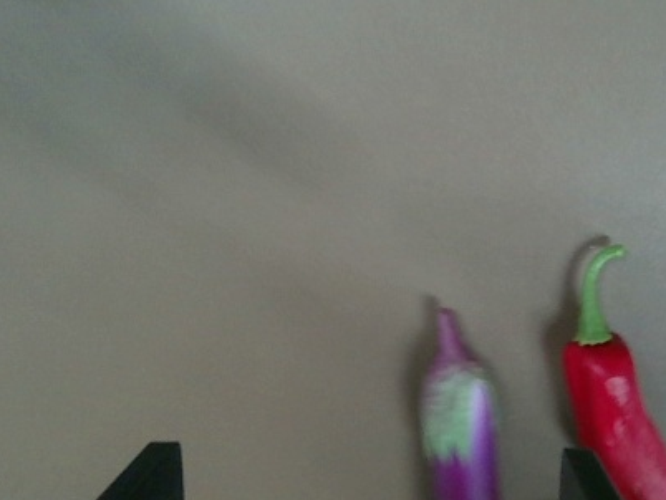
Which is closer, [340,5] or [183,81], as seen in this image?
[340,5]

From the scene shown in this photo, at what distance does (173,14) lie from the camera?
32.3cm

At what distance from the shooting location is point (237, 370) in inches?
14.46

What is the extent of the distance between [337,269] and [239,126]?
0.089 m

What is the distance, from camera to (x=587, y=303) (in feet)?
1.034

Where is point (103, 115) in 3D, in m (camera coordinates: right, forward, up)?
(-0.115, 0.342, 0.069)

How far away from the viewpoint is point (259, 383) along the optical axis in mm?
368

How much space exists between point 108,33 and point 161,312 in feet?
0.479

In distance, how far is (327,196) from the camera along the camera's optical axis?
335 mm

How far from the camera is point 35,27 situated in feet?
1.100

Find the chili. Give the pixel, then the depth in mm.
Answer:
[623,416], 303 mm

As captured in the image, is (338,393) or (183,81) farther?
(338,393)

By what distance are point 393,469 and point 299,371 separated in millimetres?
80

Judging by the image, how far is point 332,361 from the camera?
35.8cm

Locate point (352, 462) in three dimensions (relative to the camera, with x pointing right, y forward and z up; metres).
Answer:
(0.012, 0.372, -0.122)

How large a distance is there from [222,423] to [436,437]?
0.127 metres

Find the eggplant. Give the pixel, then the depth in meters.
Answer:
[466, 484], 0.323 meters

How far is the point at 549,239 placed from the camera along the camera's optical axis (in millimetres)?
322

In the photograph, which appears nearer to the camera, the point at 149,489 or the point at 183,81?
the point at 149,489
